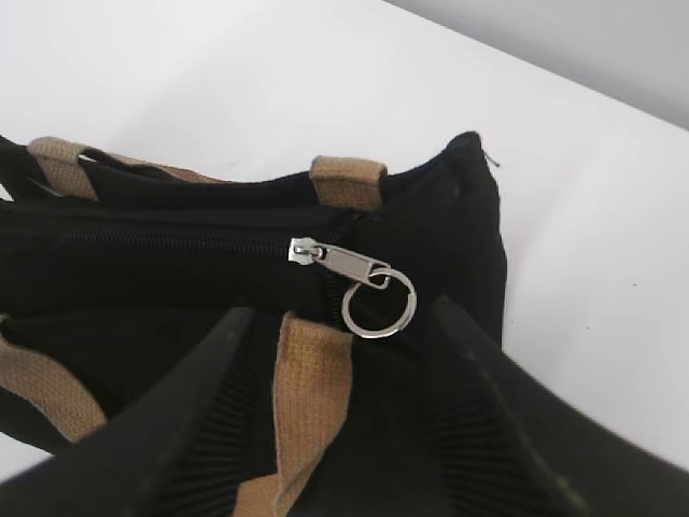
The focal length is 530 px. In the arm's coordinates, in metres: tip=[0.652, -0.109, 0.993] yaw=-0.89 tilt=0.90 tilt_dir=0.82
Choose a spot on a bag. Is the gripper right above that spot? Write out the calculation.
Bag: at (362, 393)
Going straight down, the gripper lands at: (369, 394)
Gap right in the picture ≈ -0.003 m
Gap up in the picture ≈ 0.001 m
Picture right, in the arm's axes = (cos(yaw), sin(yaw)) = (cos(-0.89), sin(-0.89)) = (0.629, -0.777)
Picture up, in the arm's axes = (-sin(yaw), cos(yaw)) = (0.777, 0.629)
Move = gap right · picture right + gap up · picture up = -0.003 · (0.629, -0.777) + 0.001 · (0.777, 0.629) = (-0.001, 0.003) m
New position = tip + move = (0.652, -0.109) + (-0.001, 0.003) = (0.651, -0.106) m
Distance to move = √((-0.001)² + 0.003²) = 0.003 m
Lined up (within 0.02 m)? 0.003 < 0.02, so yes
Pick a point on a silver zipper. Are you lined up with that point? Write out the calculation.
Silver zipper: at (360, 268)
Going straight down, the gripper lands at: (369, 394)
Gap right in the picture ≈ 0.000 m
Gap up in the picture ≈ 0.037 m
Picture right, in the arm's axes = (cos(yaw), sin(yaw)) = (cos(-0.89), sin(-0.89)) = (0.629, -0.777)
Picture up, in the arm's axes = (-sin(yaw), cos(yaw)) = (0.777, 0.629)
Move = gap right · picture right + gap up · picture up = 0.000 · (0.629, -0.777) + 0.037 · (0.777, 0.629) = (0.029, 0.023) m
New position = tip + move = (0.652, -0.109) + (0.029, 0.023) = (0.681, -0.086) m
Distance to move = √(0.029² + 0.023²) = 0.037 m
Lined up (within 0.02 m)? 0.037 ≥ 0.02, so no
